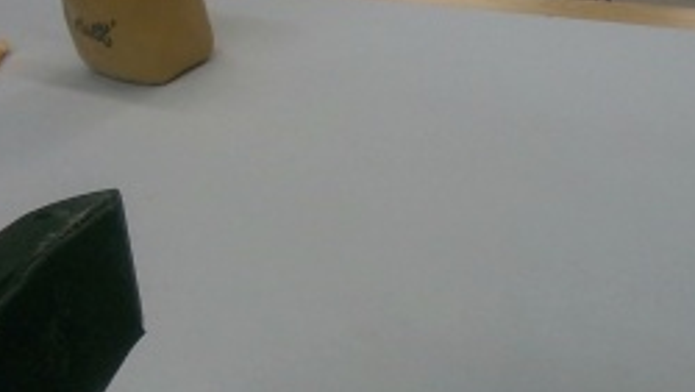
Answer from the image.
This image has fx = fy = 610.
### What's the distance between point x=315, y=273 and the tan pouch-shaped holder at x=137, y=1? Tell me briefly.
20.7 centimeters or so.

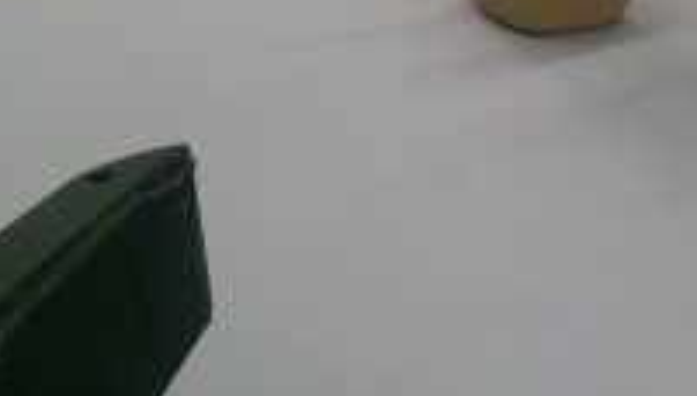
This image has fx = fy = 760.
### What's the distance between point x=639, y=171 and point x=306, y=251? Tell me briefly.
12.4 centimeters or so.

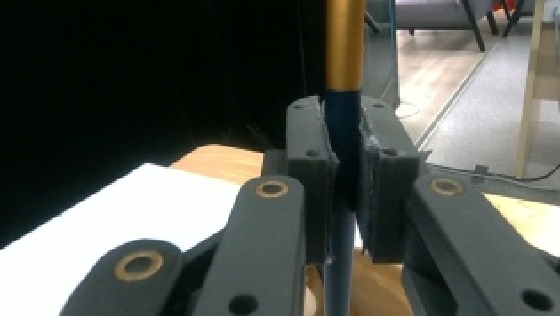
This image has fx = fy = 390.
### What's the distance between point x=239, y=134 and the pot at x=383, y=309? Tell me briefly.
135.3 centimeters or so.

